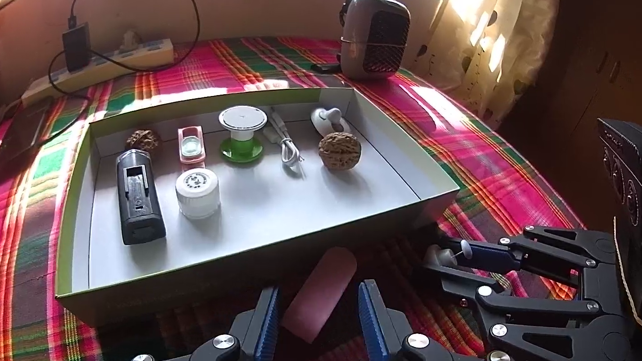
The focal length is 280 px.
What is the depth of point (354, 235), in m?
0.146
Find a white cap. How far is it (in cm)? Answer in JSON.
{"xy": [197, 186], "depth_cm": 15.1}
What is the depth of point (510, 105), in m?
0.660
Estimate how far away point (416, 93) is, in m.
0.400
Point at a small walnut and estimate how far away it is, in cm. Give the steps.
Location: (340, 150)
Opposite edges: (319, 151), (361, 151)
Size in pixels = 361 − 319 = 42 px
Actual size ≈ 3.1 cm
Depth = focal length × actual size / size in pixels = 280 × 3.1 / 42 = 20.7 cm
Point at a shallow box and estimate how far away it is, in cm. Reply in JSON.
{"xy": [277, 219], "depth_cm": 17.2}
